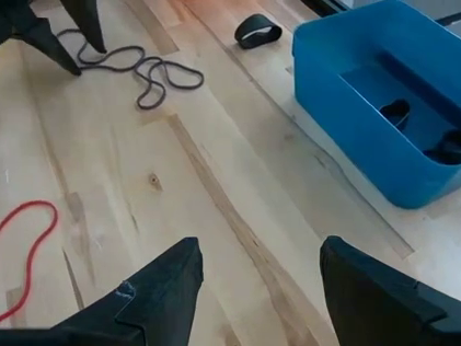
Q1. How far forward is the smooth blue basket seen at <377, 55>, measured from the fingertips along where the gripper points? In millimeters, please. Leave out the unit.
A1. 310

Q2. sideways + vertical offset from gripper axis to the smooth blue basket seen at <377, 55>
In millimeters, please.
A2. right 143 and up 61

